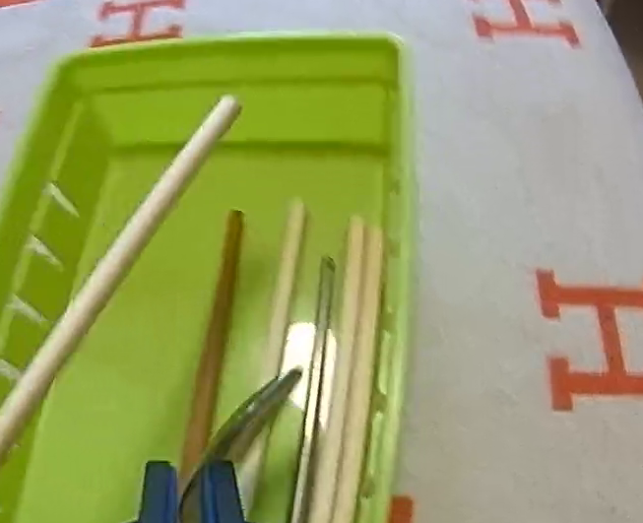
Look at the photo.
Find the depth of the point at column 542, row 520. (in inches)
I'd estimate 5.9 in.

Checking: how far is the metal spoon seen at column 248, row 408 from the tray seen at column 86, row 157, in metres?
About 0.107 m.

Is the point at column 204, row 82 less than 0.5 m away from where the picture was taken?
Yes

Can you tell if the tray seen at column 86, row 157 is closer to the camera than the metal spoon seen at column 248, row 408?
No

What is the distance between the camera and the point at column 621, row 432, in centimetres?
15.9 cm or so.

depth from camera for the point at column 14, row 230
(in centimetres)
Depth: 16.3 cm.

